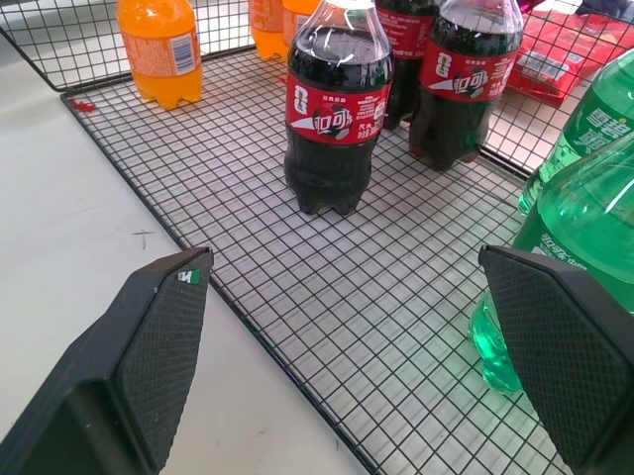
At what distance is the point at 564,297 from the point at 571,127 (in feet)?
0.73

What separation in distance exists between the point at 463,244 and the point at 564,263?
0.21 m

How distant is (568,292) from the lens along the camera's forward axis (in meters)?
0.07

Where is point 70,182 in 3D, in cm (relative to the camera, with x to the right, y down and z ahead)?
(-18.6, -4.1, 29.9)

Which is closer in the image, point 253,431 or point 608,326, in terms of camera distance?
point 608,326

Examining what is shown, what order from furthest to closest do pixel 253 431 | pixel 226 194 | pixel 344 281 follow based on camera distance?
pixel 226 194, pixel 344 281, pixel 253 431

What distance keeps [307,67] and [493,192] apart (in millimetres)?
198

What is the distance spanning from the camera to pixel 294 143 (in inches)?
9.75

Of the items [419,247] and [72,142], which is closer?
[419,247]

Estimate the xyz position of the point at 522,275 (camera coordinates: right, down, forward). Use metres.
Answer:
(0.046, 0.009, 0.084)

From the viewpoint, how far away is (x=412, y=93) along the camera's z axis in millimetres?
331

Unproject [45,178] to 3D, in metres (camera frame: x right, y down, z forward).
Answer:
(-0.207, -0.045, 0.300)

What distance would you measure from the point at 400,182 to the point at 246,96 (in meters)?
0.19

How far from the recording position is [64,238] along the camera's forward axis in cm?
26.0

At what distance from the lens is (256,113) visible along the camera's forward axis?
1.263 ft

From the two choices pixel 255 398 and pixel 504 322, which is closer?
pixel 504 322

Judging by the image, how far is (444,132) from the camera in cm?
30.1

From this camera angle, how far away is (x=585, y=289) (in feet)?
0.23

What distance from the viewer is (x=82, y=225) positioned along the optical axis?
0.885ft

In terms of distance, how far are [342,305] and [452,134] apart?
0.16m

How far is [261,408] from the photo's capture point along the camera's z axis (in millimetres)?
195

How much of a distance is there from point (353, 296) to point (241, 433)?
0.338 feet

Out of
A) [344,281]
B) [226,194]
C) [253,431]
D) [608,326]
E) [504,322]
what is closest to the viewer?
[608,326]
